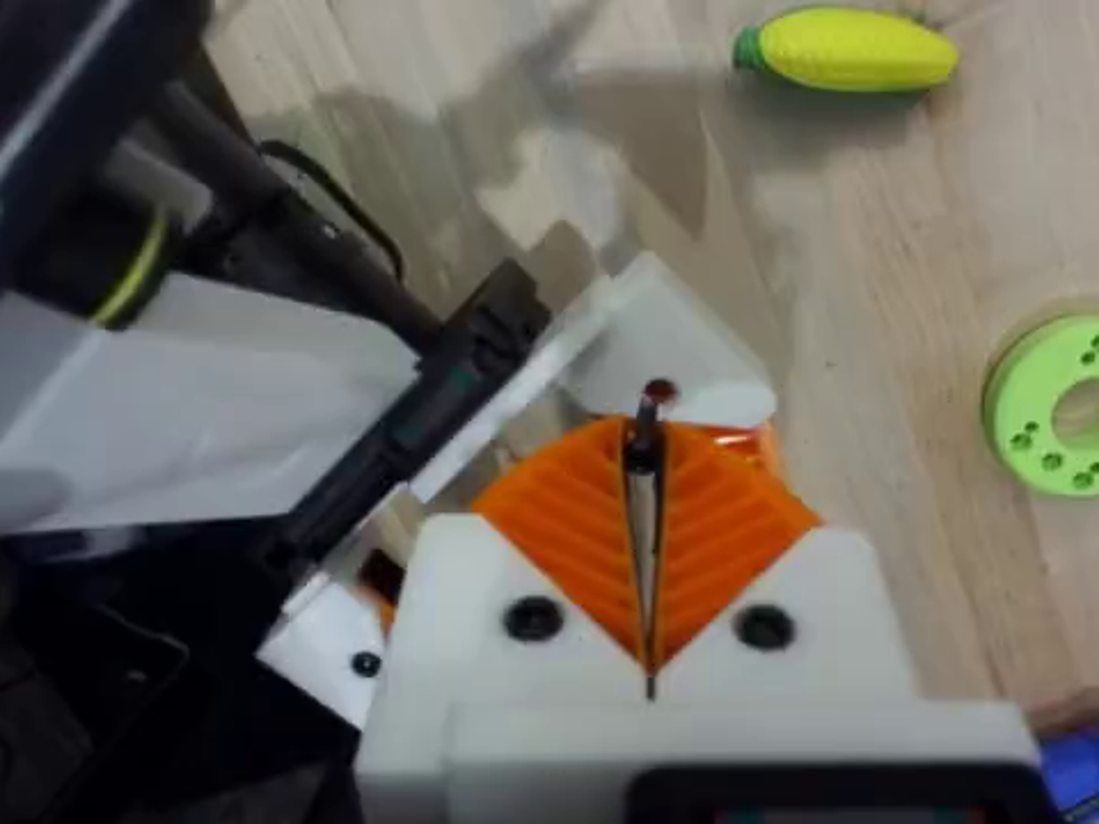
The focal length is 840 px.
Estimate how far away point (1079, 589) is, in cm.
44.7
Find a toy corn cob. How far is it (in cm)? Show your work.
Position in the image: (843, 53)
Opposite edges: (736, 40), (957, 59)
Apparent span = sqrt((957 - 736)**2 + (59 - 40)**2) = 222 px
Physical span ~ 9.2 cm
Depth = focal length * physical span / apparent span = 840 * 9.2 / 222 = 34.8 cm
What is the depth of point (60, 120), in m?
0.093
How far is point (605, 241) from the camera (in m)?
0.394
